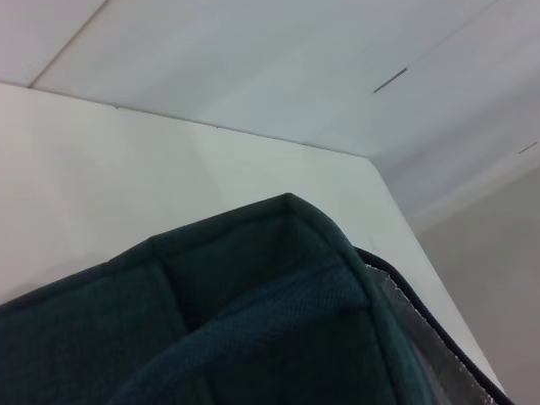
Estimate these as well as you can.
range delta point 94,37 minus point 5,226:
54 mm
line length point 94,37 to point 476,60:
477 mm
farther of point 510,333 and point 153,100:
point 510,333
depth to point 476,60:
725 mm
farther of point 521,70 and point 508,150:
point 508,150
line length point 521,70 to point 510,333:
894 mm
